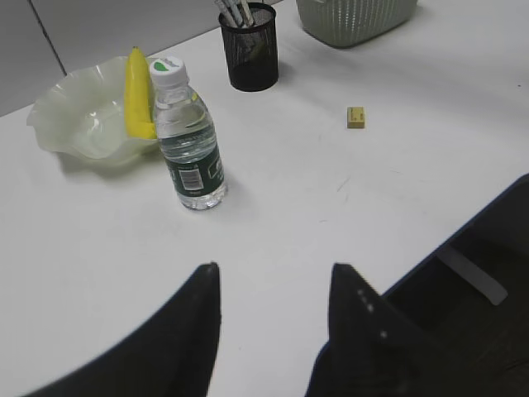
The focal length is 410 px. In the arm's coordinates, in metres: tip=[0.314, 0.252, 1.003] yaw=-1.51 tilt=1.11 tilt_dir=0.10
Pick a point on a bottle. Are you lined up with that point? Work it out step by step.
Bottle: at (186, 134)
Spot straight below the gripper: below the picture
Offset right in the picture: about -0.090 m
Offset up in the picture: about 0.241 m
Picture right, in the arm's axes = (cos(yaw), sin(yaw)) = (cos(-1.51), sin(-1.51)) = (0.061, -0.998)
Picture up, in the arm's axes = (-sin(yaw), cos(yaw)) = (0.998, 0.061)
Move = offset right * picture right + offset up * picture up = -0.090 * (0.061, -0.998) + 0.241 * (0.998, 0.061) = (0.235, 0.105) m
Target = tip + move = (0.314, 0.252) + (0.235, 0.105) = (0.549, 0.357) m
Length of the move = sqrt(0.235^2 + 0.105^2) = 0.257 m
Lined up (within 0.02 m)? 0.257 >= 0.02, so no
